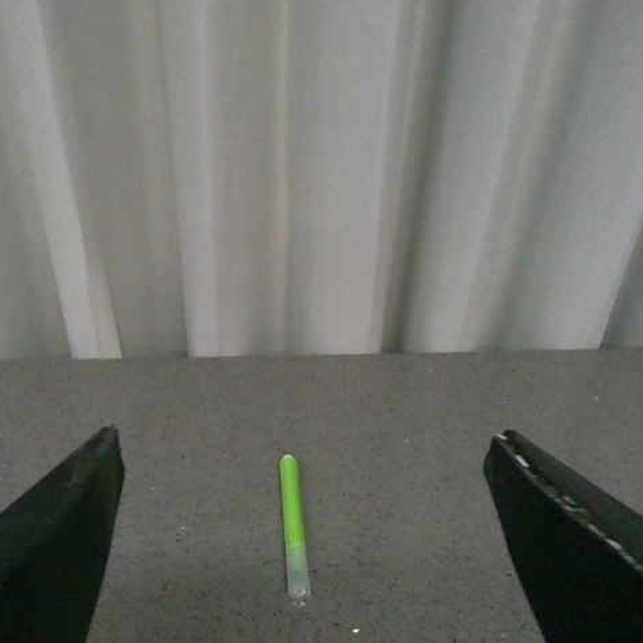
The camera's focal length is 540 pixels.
Query: How far forward of the tool tip is the green marker at (293, 511), along the tool axis?
Result: 22.4 cm from the fingertips.
